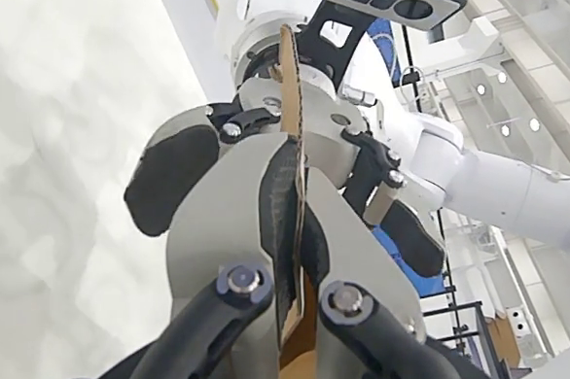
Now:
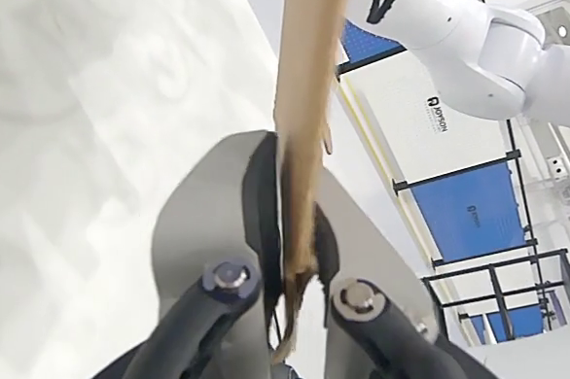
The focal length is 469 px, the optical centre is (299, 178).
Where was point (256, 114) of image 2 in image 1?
hidden
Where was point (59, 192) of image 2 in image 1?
[36, 320]
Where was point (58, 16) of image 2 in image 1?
[38, 144]
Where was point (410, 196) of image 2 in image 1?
hidden
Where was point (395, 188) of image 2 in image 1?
hidden
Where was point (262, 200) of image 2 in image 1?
moved
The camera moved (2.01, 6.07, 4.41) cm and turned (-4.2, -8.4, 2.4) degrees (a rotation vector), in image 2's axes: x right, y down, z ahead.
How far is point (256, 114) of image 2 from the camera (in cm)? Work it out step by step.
Match in image 1: hidden, so can't triangulate
Depth by eye: about 55.7 cm
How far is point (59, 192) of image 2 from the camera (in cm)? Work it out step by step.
Match in image 1: (36, 320)
Lens distortion: too large to triangulate
Depth by eye: about 25.1 cm
